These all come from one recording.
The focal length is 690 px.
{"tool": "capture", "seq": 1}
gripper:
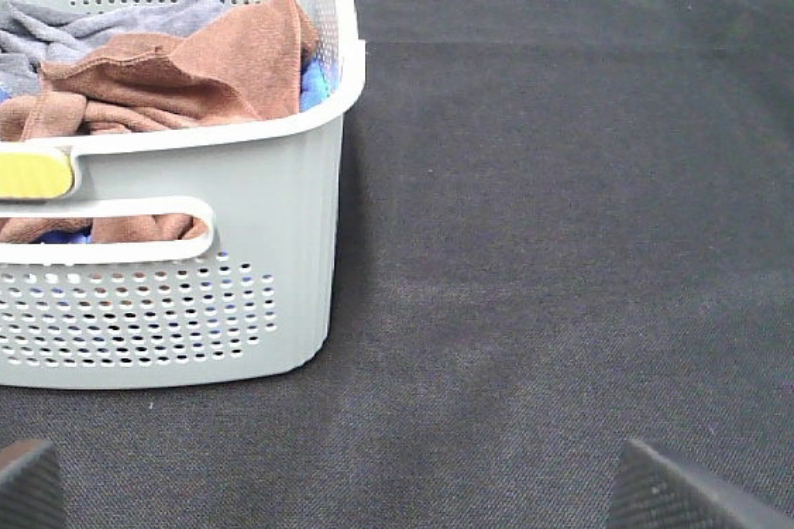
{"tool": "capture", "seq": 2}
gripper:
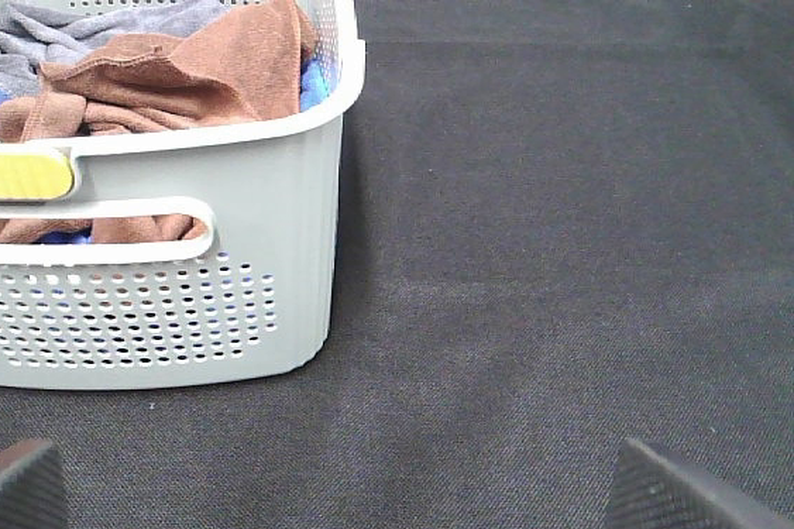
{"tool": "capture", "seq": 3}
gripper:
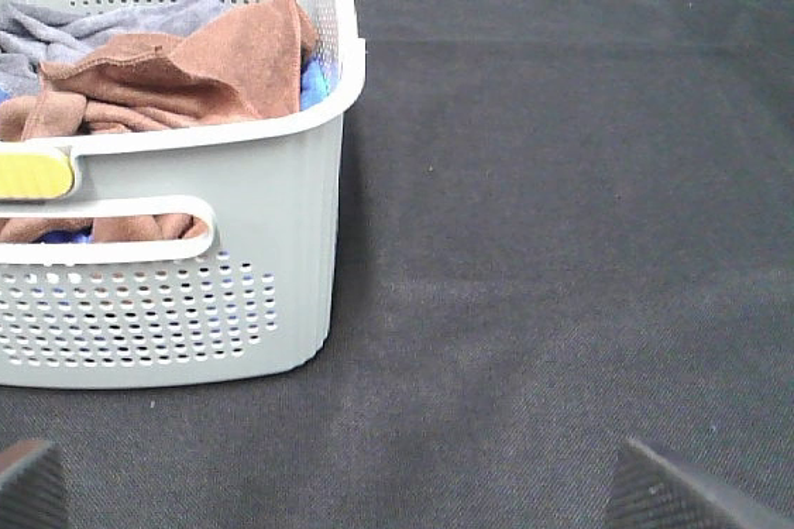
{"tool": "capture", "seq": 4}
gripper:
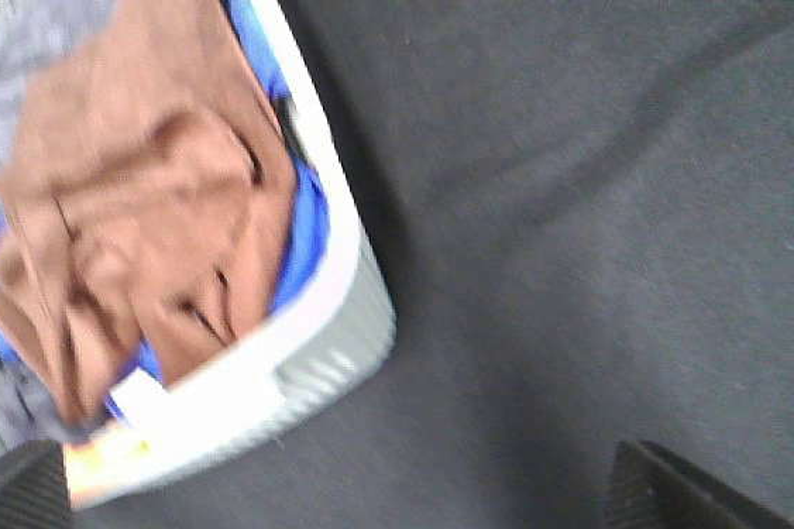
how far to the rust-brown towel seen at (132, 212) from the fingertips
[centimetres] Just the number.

34.1

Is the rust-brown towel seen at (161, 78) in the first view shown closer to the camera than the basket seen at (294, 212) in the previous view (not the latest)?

Nope

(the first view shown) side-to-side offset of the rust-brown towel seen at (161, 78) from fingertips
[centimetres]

10.6 to the left

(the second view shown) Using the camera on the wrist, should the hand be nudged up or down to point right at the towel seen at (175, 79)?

up

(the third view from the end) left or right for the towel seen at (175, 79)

left

